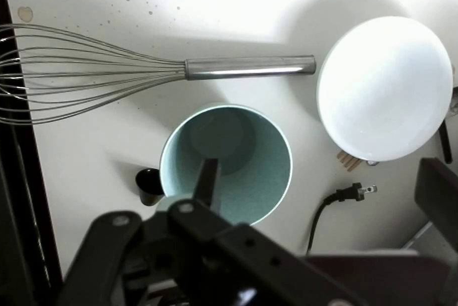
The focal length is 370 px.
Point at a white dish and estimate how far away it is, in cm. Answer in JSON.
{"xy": [386, 89], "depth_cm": 36.6}
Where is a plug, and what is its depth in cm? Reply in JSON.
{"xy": [354, 191], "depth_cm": 39.7}
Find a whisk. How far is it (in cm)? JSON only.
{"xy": [197, 70], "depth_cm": 32.2}
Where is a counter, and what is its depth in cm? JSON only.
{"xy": [249, 11], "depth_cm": 34.5}
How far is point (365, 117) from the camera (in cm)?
36.2
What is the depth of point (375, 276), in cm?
8.8
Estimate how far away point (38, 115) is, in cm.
33.9
